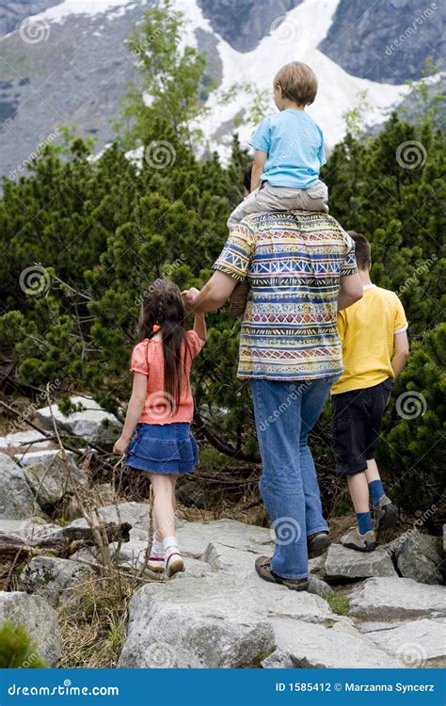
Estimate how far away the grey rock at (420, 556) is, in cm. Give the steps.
Opposite edges: (390, 555), (445, 555)
Physical size ≈ 28.5 cm
Size in pixels = 445 − 390 = 55 px
Focal length ≈ 940 px
Depth = focal length × physical size ÷ size in pixels = 940 × 28.5 ÷ 55 = 487.1 cm
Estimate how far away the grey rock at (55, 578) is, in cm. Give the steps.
Opposite edges: (19, 583), (91, 572)
Physical size ≈ 33.8 cm
Size in pixels = √((91 − 19)² + (583 − 572)²) = 73 px
Depth = focal length × physical size ÷ size in pixels = 940 × 33.8 ÷ 73 = 435.2 cm
